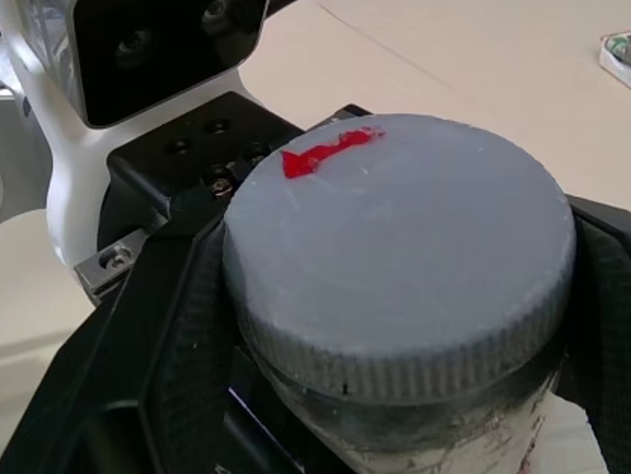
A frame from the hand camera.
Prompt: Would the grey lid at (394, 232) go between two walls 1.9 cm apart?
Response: no

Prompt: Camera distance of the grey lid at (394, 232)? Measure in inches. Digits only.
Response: 3.1

